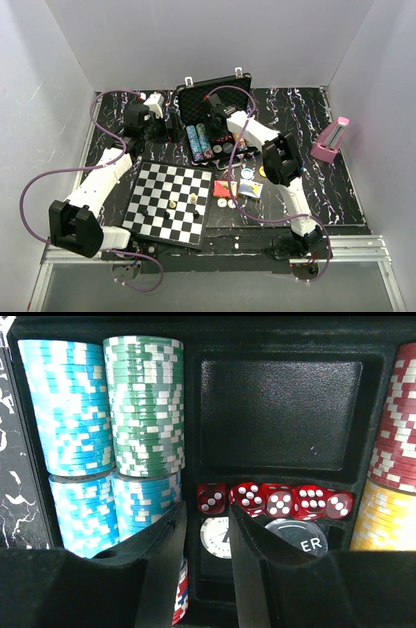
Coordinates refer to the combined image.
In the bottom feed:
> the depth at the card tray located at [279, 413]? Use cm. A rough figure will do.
15 cm
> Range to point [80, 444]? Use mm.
135 mm
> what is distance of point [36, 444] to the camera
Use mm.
151 mm
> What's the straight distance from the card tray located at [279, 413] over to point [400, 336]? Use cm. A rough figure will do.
6 cm
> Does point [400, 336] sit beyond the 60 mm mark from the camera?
Yes
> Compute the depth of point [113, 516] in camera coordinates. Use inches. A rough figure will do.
6 in
